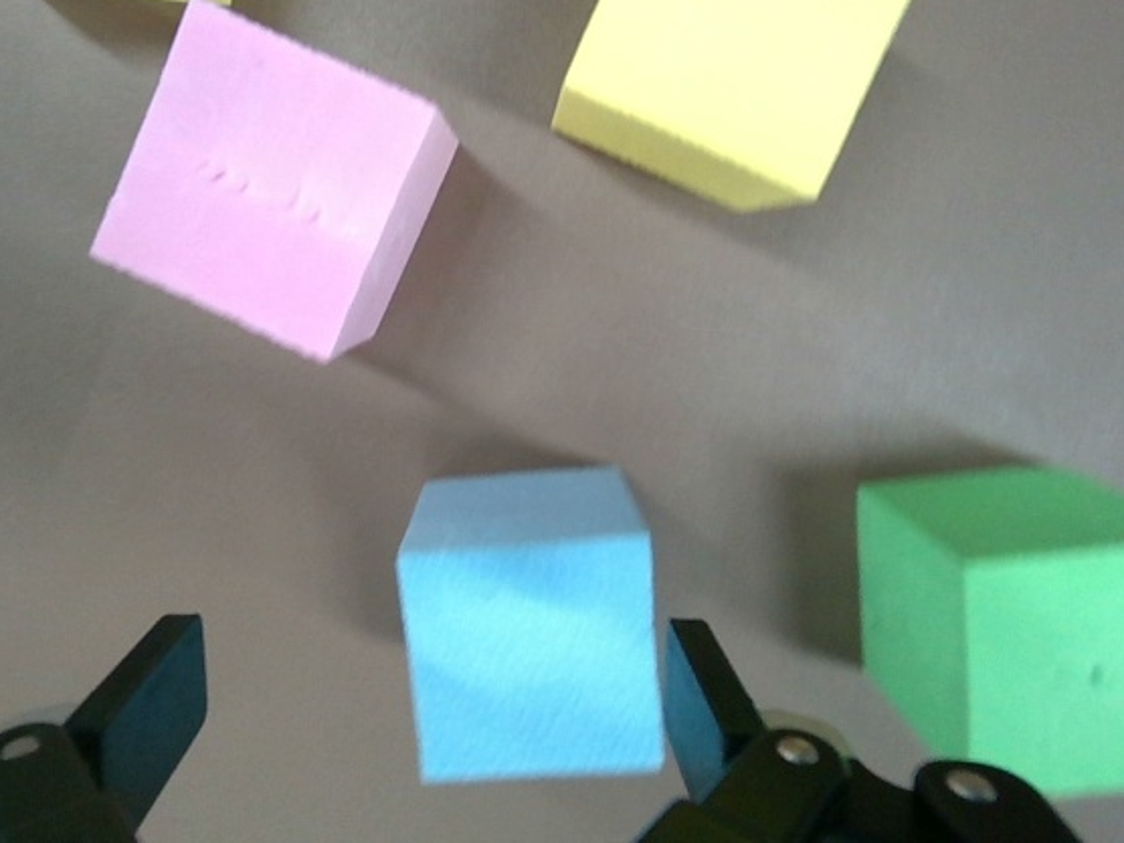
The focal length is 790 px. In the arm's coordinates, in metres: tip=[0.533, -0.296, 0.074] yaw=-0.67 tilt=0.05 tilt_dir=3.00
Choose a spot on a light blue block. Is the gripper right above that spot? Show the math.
Light blue block: at (532, 623)
Where the gripper would land: (443, 620)
Error right in the picture ≈ 0.021 m
Error up in the picture ≈ -0.001 m
Picture right, in the arm's axes = (cos(yaw), sin(yaw)) = (cos(-0.67), sin(-0.67)) = (0.784, -0.621)
Picture up, in the arm's axes = (-sin(yaw), cos(yaw)) = (0.621, 0.784)
Move = error right * picture right + error up * picture up = 0.021 * (0.784, -0.621) + (-0.001) * (0.621, 0.784) = (0.016, -0.014) m
Target = tip + move = (0.533, -0.296) + (0.016, -0.014) = (0.549, -0.310) m
Distance to move = sqrt(0.016^2 + (-0.014)^2) = 0.021 m
Lined up (within 0.02 m)? 0.021 >= 0.02, so no
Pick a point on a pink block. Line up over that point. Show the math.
Pink block: at (277, 176)
Where the gripper would land: (443, 620)
Error right in the picture ≈ -0.034 m
Error up in the picture ≈ 0.104 m
Picture right, in the arm's axes = (cos(yaw), sin(yaw)) = (cos(-0.67), sin(-0.67)) = (0.784, -0.621)
Picture up, in the arm's axes = (-sin(yaw), cos(yaw)) = (0.621, 0.784)
Move = error right * picture right + error up * picture up = -0.034 * (0.784, -0.621) + 0.104 * (0.621, 0.784) = (0.038, 0.103) m
Target = tip + move = (0.533, -0.296) + (0.038, 0.103) = (0.571, -0.193) m
Distance to move = sqrt(0.038^2 + 0.103^2) = 0.110 m
Lined up before the move (within 0.02 m)? 0.110 >= 0.02, so no
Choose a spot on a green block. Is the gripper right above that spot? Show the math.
Green block: at (1003, 623)
Where the gripper would land: (443, 620)
Error right in the picture ≈ 0.131 m
Error up in the picture ≈ -0.002 m
Picture right, in the arm's axes = (cos(yaw), sin(yaw)) = (cos(-0.67), sin(-0.67)) = (0.784, -0.621)
Picture up, in the arm's axes = (-sin(yaw), cos(yaw)) = (0.621, 0.784)
Move = error right * picture right + error up * picture up = 0.131 * (0.784, -0.621) + (-0.002) * (0.621, 0.784) = (0.101, -0.083) m
Target = tip + move = (0.533, -0.296) + (0.101, -0.083) = (0.634, -0.379) m
Distance to move = sqrt(0.101^2 + (-0.083)^2) = 0.131 m
Lined up (within 0.02 m)? 0.131 >= 0.02, so no
